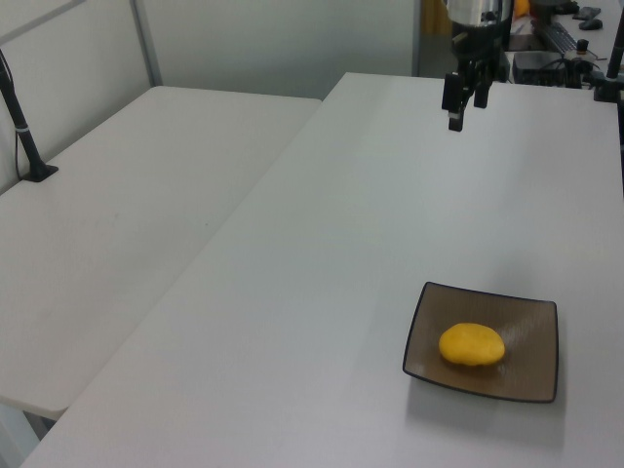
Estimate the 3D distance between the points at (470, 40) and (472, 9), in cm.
4.8
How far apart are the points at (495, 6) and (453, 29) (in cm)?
7.3
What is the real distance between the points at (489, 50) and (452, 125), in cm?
12.8
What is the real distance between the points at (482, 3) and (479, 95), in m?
0.200
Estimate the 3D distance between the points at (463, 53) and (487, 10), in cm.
7.3
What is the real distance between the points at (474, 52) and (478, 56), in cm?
0.9
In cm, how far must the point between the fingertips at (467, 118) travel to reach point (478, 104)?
4.4
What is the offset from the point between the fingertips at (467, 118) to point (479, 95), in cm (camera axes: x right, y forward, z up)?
2.3, 1.3, 4.2
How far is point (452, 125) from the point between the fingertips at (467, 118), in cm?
5.5
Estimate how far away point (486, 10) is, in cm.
84.3
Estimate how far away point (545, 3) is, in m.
0.761
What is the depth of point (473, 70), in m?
0.918
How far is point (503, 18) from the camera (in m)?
0.861
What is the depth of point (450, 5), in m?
0.876
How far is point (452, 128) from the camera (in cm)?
95.9
